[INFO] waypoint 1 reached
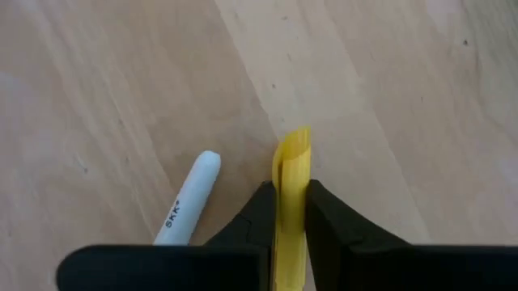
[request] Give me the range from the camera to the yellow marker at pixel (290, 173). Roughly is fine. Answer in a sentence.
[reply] The z-distance from the camera to the yellow marker at pixel (290, 173) is 9 centimetres.
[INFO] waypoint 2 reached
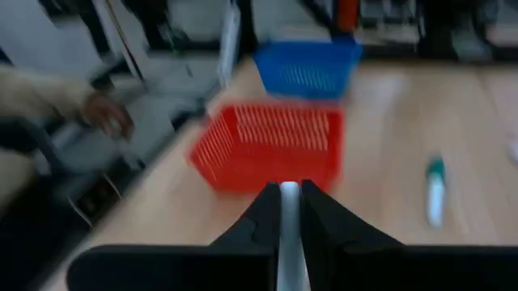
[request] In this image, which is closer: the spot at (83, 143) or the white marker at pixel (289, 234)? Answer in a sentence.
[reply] The nearer to the camera, of the spot at (83, 143) and the white marker at pixel (289, 234), is the white marker at pixel (289, 234).
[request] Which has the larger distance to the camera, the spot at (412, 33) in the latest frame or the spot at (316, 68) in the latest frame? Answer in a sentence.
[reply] Of the spot at (412, 33) in the latest frame and the spot at (316, 68) in the latest frame, the more remote from the camera is the spot at (412, 33) in the latest frame.
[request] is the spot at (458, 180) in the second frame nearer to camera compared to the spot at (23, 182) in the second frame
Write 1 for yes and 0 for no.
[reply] 1
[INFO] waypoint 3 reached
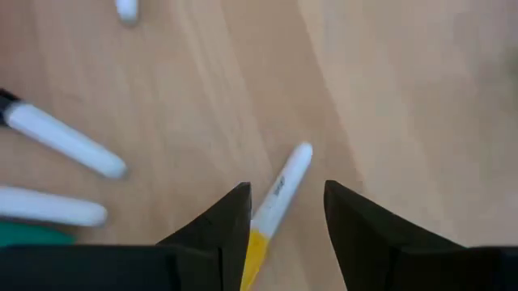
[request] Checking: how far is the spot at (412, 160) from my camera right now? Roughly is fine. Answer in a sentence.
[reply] Looking through the camera, the spot at (412, 160) is about 16 centimetres away.
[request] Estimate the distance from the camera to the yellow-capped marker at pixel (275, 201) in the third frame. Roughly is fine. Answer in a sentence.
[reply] The yellow-capped marker at pixel (275, 201) in the third frame has a depth from the camera of 13 centimetres.
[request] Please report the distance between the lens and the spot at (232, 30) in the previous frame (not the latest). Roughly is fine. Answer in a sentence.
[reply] The distance between the camera and the spot at (232, 30) in the previous frame (not the latest) comes out to 51 centimetres.
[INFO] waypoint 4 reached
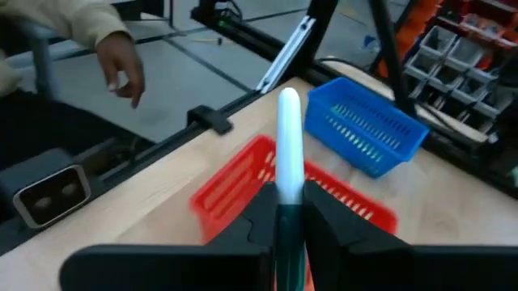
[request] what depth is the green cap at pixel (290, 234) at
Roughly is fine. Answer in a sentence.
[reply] The green cap at pixel (290, 234) lies at roughly 9 centimetres from the camera.
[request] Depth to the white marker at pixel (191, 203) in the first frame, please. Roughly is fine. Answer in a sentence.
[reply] The range from the camera to the white marker at pixel (191, 203) in the first frame is 8 centimetres.
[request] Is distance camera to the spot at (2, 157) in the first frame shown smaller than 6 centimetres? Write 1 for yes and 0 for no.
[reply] 0
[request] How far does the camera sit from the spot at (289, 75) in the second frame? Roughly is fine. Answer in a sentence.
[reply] The distance between the lens and the spot at (289, 75) in the second frame is 41 centimetres.
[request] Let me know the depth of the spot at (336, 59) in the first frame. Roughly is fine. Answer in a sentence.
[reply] The spot at (336, 59) in the first frame sits 10 centimetres from the camera.
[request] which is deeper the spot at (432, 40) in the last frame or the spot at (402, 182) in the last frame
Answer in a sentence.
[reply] Comparing how far the spot at (432, 40) in the last frame and the spot at (402, 182) in the last frame are from the camera, the farther is the spot at (432, 40) in the last frame.
